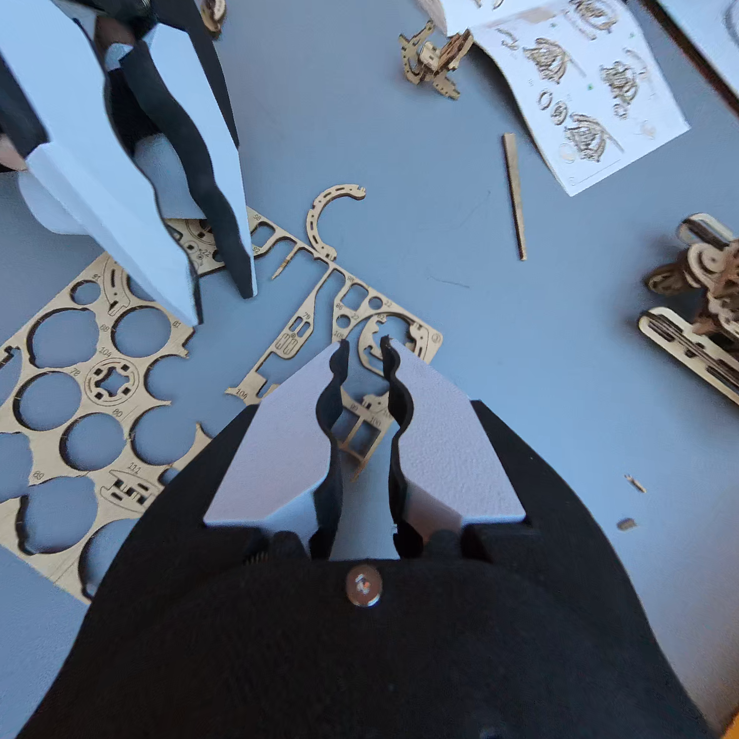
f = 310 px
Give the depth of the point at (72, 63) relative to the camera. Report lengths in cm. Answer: approx. 8.9 centimetres
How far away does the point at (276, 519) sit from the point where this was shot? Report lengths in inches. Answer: approx. 2.5 inches
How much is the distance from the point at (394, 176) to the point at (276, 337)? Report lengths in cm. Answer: approx. 12.6 centimetres
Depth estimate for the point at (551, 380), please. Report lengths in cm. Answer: approx. 18.1 centimetres
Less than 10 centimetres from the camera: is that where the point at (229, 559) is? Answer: yes
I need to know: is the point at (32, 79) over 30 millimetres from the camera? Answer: yes
